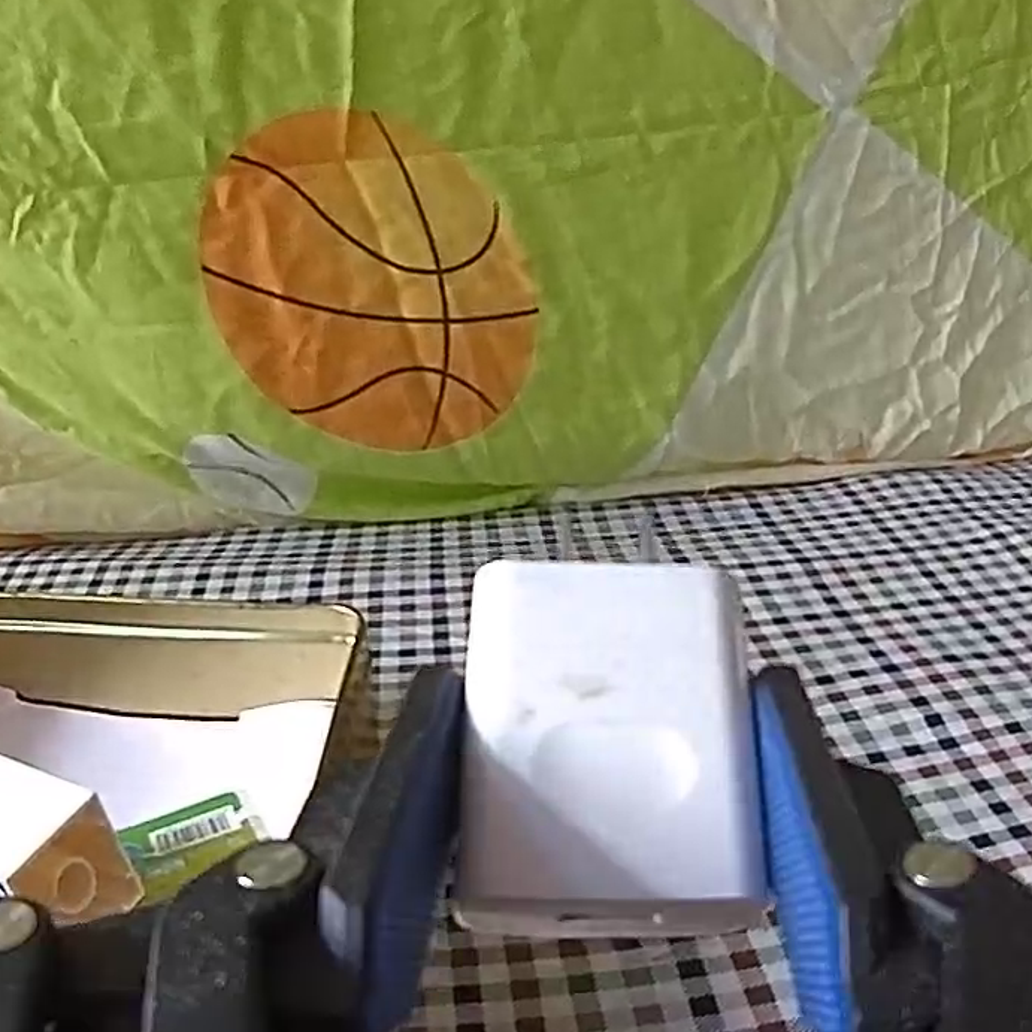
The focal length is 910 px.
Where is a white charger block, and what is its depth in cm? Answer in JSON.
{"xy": [610, 744], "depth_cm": 10.5}
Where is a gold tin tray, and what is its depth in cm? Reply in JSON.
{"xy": [236, 663], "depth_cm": 27.5}
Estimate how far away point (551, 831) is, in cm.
9.8
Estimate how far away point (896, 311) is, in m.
0.476
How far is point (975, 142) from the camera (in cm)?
46.1
